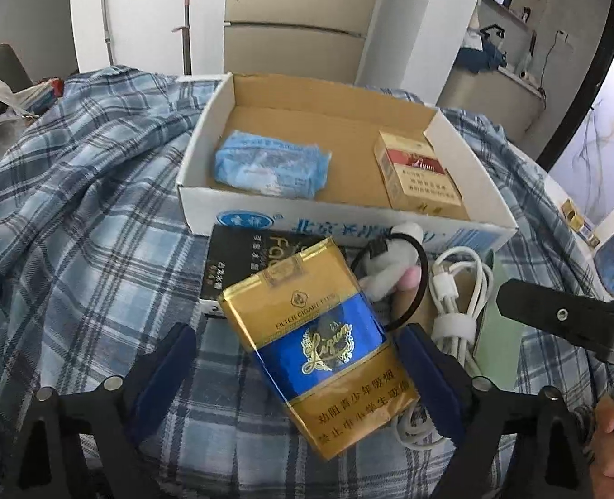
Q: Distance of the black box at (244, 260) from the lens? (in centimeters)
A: It's about 13.5 centimeters away.
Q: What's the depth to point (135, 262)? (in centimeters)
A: It's roughly 14.9 centimeters from the lens.
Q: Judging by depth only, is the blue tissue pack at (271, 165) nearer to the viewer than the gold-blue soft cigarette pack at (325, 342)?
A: No.
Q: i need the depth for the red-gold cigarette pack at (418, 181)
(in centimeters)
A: Estimated at 20.4 centimeters.
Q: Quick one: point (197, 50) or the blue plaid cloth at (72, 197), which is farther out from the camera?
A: point (197, 50)
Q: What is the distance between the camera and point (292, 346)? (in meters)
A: 0.106 meters, roughly.
